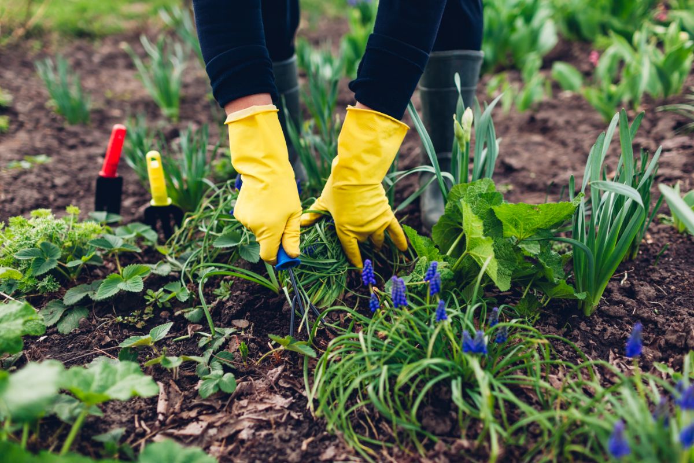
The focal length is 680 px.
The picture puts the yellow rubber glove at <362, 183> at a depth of 40.8 inches.
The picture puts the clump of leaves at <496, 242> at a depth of 38.3 inches.
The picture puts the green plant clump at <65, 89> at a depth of 65.1 inches.
